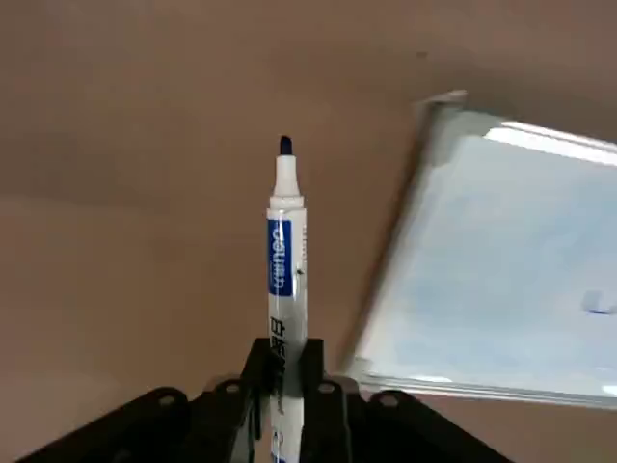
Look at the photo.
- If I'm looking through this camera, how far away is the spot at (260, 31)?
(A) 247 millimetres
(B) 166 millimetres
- A
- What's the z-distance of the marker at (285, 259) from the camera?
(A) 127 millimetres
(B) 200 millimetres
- A
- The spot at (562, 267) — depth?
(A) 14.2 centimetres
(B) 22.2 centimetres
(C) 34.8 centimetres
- C
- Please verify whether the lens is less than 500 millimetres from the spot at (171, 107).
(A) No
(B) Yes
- B
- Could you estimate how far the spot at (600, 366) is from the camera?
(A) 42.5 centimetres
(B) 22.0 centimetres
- A
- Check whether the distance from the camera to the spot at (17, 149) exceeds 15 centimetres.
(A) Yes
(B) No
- A
